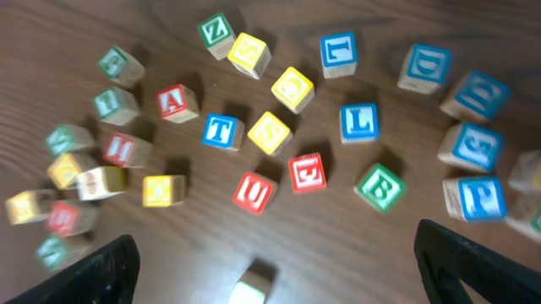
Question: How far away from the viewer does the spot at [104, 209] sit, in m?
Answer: Maybe 0.318 m.

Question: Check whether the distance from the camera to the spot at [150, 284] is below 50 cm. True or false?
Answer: true

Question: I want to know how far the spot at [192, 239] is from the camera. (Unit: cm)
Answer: Around 29.3 cm.

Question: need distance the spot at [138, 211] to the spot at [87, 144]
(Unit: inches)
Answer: Approximately 3.9 in.

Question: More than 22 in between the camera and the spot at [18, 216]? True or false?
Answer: false

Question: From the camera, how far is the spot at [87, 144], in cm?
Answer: 31.6 cm, roughly.

